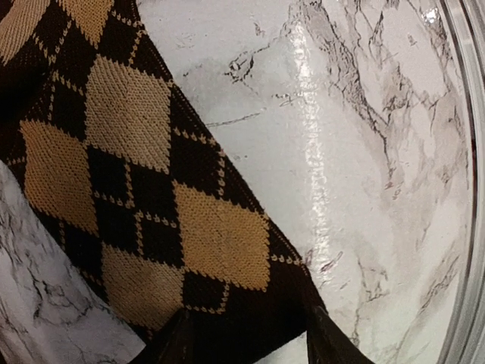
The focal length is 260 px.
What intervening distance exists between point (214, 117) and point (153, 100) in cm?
2.3

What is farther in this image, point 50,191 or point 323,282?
point 323,282

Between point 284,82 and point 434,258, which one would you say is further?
point 434,258

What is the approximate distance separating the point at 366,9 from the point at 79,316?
0.20 metres

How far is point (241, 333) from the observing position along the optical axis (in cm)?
9.4

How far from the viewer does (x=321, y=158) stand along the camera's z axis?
0.10 m

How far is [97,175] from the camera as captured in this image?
80mm

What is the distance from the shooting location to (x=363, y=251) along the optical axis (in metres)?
0.11

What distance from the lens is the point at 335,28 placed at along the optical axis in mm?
95

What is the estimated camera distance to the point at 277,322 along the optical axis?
0.09m

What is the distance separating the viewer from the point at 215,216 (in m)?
0.09

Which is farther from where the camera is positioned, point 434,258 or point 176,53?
point 434,258

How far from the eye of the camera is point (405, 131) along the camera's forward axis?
4.08 inches

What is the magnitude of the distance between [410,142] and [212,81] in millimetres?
94

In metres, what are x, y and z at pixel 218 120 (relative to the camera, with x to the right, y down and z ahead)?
(-0.011, -0.025, 0.093)

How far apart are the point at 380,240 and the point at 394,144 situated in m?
0.04

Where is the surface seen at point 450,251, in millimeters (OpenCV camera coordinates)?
(122, 38, 117)

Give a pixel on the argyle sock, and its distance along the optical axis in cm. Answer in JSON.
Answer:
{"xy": [137, 190], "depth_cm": 8.4}
